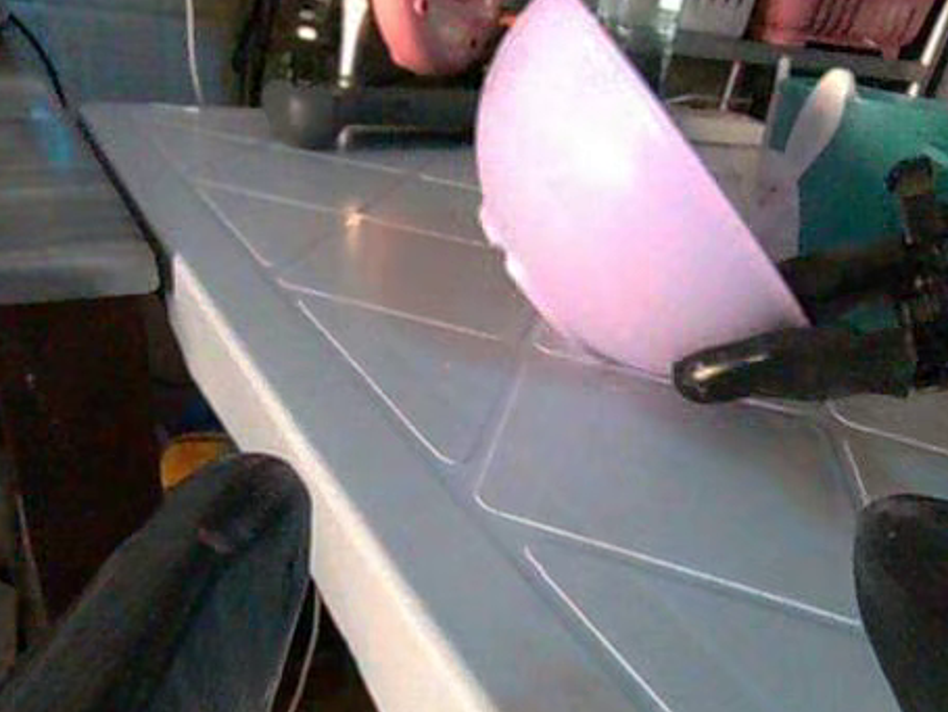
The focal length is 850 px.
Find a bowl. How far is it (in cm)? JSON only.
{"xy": [625, 243], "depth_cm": 23.4}
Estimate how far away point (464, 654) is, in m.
0.172
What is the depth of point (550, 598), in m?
0.187
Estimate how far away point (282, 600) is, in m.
0.090
